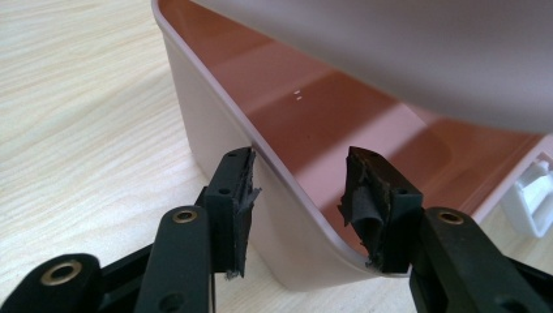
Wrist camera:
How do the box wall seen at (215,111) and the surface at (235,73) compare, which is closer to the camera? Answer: The box wall seen at (215,111), by the look of it.
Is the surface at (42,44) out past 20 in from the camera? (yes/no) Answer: No
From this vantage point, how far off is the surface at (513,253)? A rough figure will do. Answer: Roughly 0.23 m.
